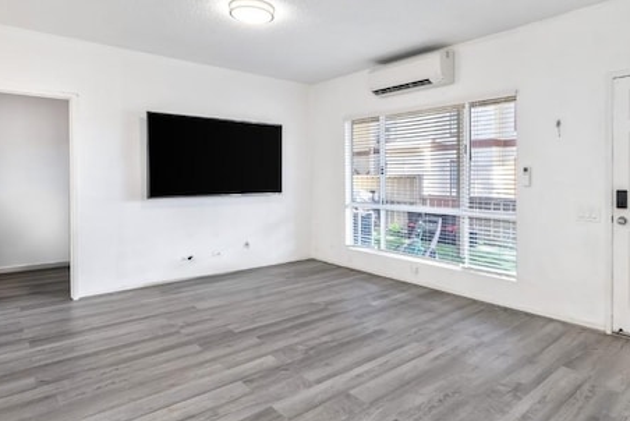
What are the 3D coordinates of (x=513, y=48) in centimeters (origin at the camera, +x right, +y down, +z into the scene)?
(190, -154, 404)

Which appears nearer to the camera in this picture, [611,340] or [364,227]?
[611,340]

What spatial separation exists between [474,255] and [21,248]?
6215 mm

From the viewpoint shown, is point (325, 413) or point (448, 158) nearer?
point (325, 413)

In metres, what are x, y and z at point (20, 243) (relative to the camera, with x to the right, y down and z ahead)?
(-4.12, 0.49, 6.59)

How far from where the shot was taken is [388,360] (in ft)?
9.74

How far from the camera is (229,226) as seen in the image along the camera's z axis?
6.05m

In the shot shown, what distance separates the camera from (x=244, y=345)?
11.1 feet

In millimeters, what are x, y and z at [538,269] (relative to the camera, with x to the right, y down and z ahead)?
(2120, 558, 3831)

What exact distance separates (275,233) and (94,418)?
4.20 meters

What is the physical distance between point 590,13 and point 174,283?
5.16 m

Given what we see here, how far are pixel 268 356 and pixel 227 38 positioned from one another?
10.7ft

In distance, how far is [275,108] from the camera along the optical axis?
21.0ft

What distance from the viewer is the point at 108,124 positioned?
515 centimetres

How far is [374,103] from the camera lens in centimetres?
566

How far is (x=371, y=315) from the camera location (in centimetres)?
399

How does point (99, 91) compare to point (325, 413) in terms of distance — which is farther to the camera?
point (99, 91)

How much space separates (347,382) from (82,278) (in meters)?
3.56

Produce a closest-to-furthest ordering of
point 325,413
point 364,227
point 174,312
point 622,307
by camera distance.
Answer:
1. point 325,413
2. point 622,307
3. point 174,312
4. point 364,227

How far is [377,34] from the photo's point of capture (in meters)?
4.35

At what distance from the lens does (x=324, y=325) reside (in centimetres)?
377

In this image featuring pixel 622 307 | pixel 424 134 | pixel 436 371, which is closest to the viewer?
pixel 436 371

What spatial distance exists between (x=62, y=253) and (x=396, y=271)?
5015 millimetres
